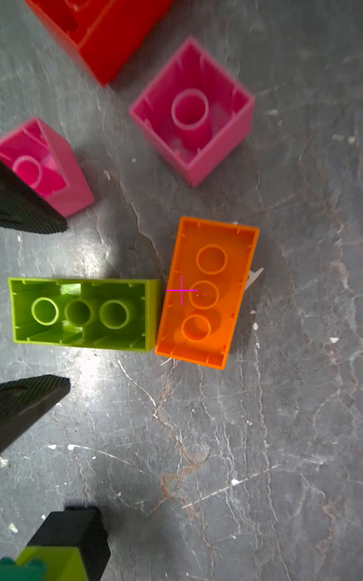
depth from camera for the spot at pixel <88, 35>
Roughly 94 mm.
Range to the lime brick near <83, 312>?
Roughly 107 mm.
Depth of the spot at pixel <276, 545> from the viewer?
Roughly 118 mm.
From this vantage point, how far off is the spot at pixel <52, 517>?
Roughly 131 mm.
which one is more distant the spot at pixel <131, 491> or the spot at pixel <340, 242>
The spot at pixel <131, 491>.
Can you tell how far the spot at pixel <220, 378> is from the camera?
Roughly 118 mm.
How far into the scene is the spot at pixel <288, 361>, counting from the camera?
Roughly 112 mm.
